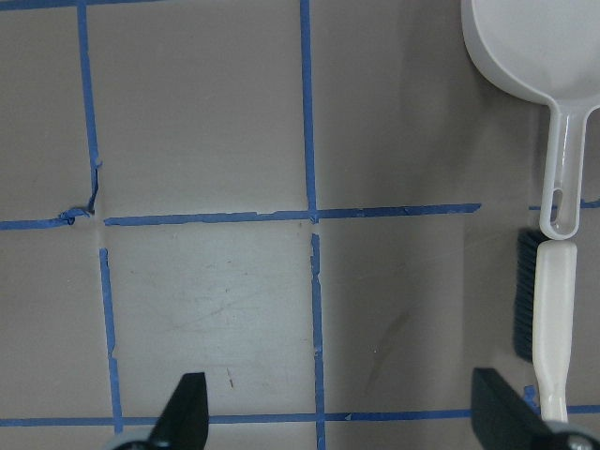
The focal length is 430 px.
Say the depth of the spot at pixel <382, 170>. (Unit: cm) 47.7 cm
For this image, determine the depth of the spot at pixel <342, 255>. (Unit: cm) 48.8 cm
For this image, determine the depth of the spot at pixel <462, 384>. (Unit: cm) 50.1 cm
